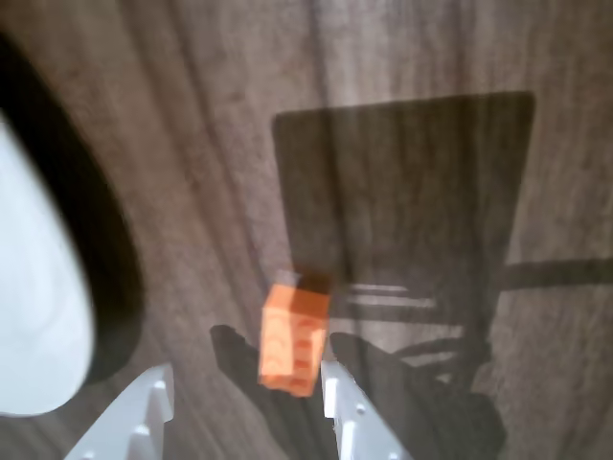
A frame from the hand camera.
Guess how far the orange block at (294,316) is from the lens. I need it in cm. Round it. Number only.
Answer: 9
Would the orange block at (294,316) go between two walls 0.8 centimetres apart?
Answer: No.
